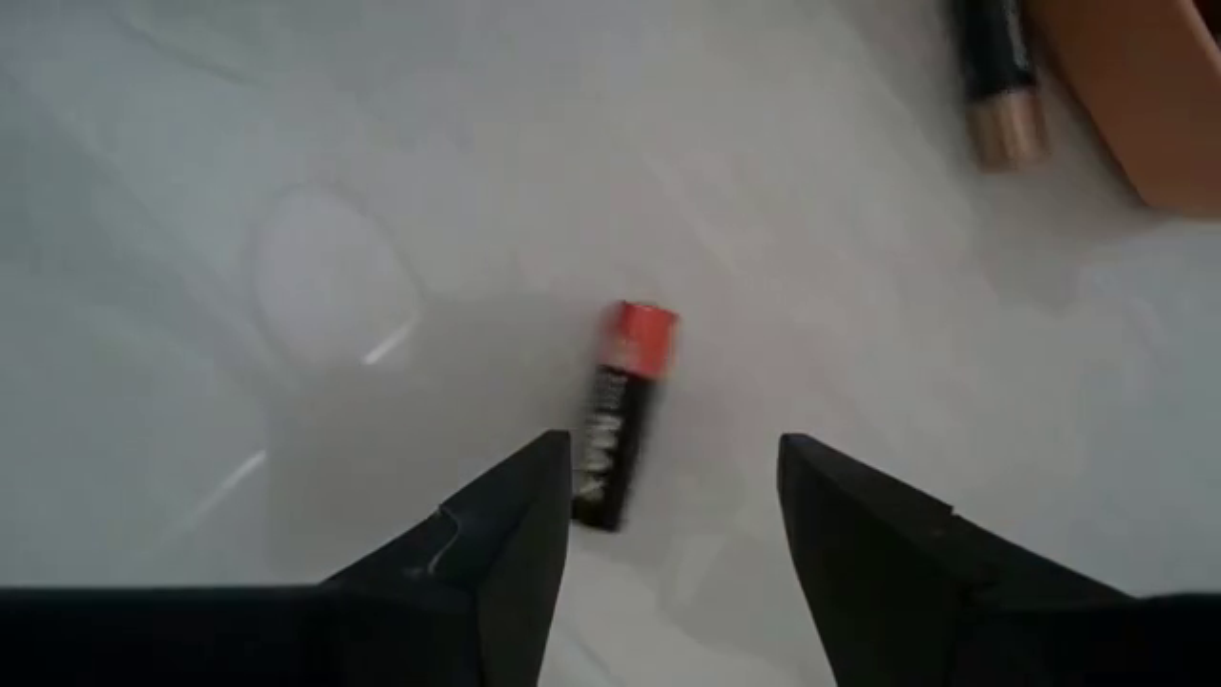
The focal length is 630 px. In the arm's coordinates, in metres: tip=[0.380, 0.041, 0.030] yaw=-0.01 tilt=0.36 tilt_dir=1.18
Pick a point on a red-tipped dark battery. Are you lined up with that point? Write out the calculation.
Red-tipped dark battery: at (638, 340)
Spot straight below the gripper: (644, 427)
Offset right in the picture ≈ -0.001 m
Offset up in the picture ≈ 0.019 m
Picture right, in the arm's axes = (cos(yaw), sin(yaw)) = (cos(-0.01), sin(-0.01)) = (1.000, -0.010)
Picture up, in the arm's axes = (-sin(yaw), cos(yaw)) = (0.010, 1.000)
Move = offset right × picture right + offset up × picture up = -0.001 × (1.000, -0.010) + 0.019 × (0.010, 1.000) = (-0.001, 0.019) m
Target = tip + move = (0.380, 0.041) + (-0.001, 0.019) = (0.379, 0.060) m
Distance to move = √((-0.001)² + 0.019²) = 0.019 m
Lined up (within 0.02 m)? 0.019 < 0.02, so yes
